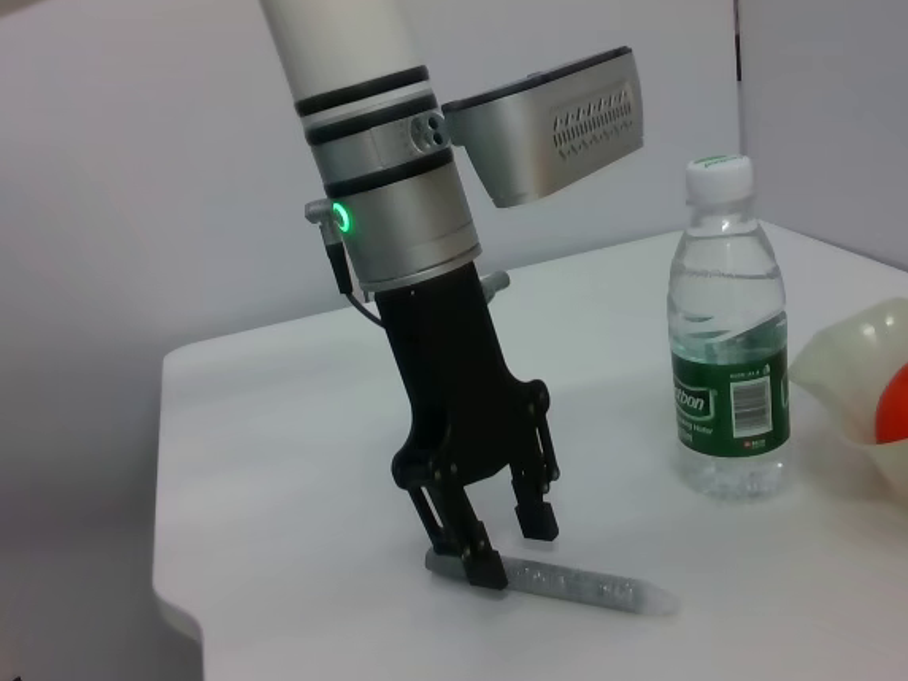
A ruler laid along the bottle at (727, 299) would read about 18 centimeters.
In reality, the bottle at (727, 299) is 6 centimeters wide.
